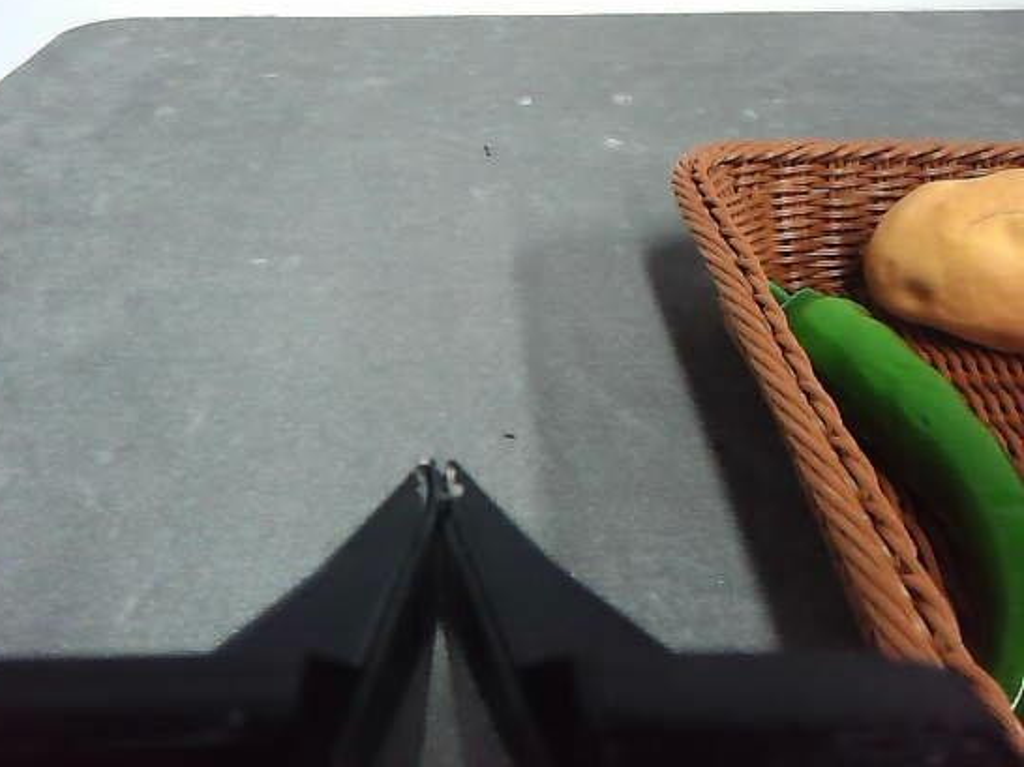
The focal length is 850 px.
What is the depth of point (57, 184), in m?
0.465
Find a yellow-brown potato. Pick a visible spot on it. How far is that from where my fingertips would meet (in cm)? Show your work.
Where the fingertips would meet: at (437, 489), depth ≈ 13.3 cm
Yellow-brown potato: at (946, 250), depth ≈ 30.4 cm
Ahead = object depth - fingertip depth = 30.4 - 13.3 = 17.1 cm
Right of the fingertips ≈ 18.1 cm
Down from the fingertips ≈ -5.1 cm
Distance = √(ahead² + right² + down²) = √(17.1² + 18.1² + (-5.1)²) = 25.4 cm
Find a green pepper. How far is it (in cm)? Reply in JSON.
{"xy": [921, 430], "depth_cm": 25.2}
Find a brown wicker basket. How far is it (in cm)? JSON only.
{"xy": [784, 212], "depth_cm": 35.8}
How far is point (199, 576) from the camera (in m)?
0.253
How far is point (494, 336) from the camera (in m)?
0.350
